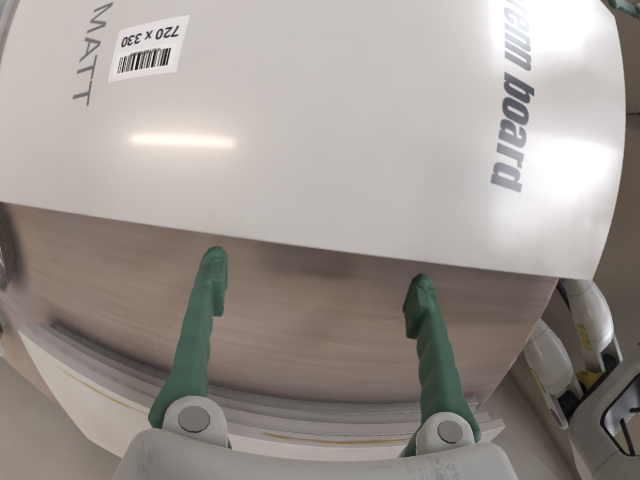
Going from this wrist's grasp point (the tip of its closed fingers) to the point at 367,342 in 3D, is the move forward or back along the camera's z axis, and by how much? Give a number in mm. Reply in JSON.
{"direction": "forward", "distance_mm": 69}

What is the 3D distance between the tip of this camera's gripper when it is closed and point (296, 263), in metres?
0.044

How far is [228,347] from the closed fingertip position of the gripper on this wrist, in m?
0.146

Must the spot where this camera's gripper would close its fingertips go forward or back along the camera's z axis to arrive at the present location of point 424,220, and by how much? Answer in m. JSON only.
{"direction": "back", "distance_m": 0.028}

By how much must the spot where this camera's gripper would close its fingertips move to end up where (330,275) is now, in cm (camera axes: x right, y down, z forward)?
(0.9, 0.2, 4.3)

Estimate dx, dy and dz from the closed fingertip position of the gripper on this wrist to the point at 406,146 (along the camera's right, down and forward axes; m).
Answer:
(0.049, -0.081, -0.042)

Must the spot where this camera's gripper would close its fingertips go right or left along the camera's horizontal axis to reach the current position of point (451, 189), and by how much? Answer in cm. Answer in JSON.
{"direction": "right", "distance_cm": 8.0}

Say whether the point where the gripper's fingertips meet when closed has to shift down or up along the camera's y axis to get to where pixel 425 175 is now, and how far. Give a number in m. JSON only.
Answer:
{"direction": "up", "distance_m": 0.066}

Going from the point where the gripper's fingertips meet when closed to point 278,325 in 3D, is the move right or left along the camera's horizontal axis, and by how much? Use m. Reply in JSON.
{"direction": "left", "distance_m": 0.039}

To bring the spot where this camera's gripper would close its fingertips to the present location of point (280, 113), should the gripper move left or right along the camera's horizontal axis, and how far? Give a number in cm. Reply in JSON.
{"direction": "left", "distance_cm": 2.1}

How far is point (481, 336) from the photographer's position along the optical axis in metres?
0.248

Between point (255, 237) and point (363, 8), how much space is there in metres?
0.151

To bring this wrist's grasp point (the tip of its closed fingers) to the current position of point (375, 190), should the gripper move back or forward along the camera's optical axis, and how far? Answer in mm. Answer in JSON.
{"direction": "back", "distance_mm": 34}

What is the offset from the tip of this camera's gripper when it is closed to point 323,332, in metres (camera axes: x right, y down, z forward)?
(0.004, 0.060, 0.063)

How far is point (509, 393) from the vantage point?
0.900 metres

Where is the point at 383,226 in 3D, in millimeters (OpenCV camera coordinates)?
(37, -8, 147)

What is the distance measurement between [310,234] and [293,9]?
0.441 ft

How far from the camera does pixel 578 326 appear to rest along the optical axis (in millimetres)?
438

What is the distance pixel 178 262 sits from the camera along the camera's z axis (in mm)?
213

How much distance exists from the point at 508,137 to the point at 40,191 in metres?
0.376
